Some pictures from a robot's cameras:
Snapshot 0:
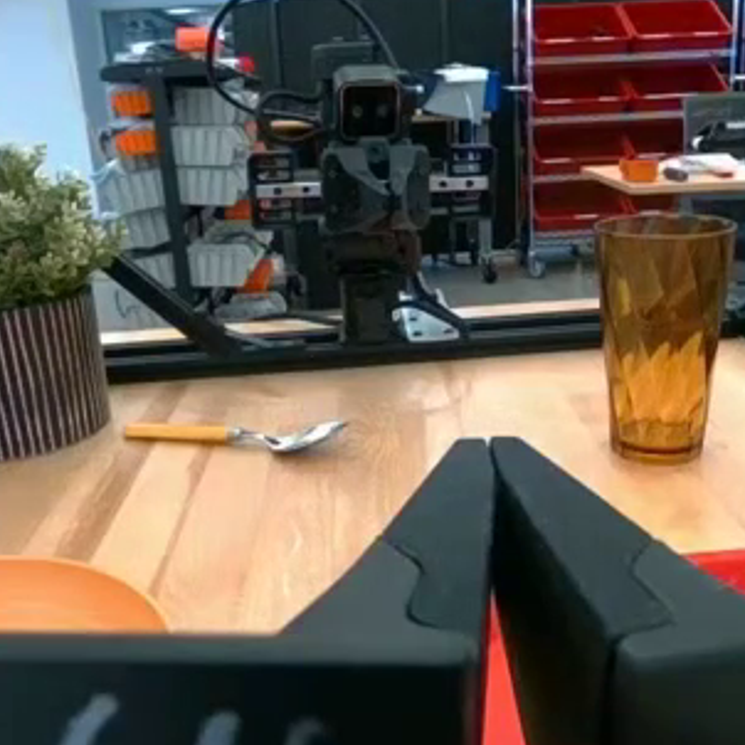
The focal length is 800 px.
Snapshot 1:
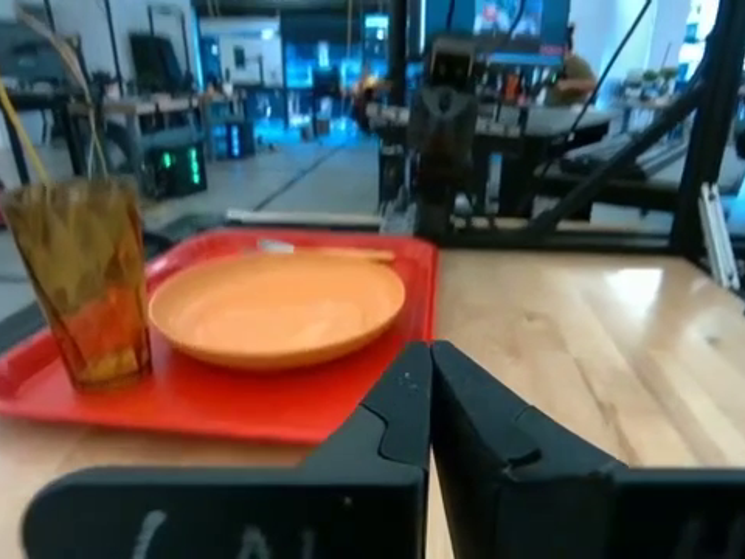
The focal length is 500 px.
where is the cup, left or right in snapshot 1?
left
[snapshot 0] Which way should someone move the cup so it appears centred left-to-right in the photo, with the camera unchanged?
left
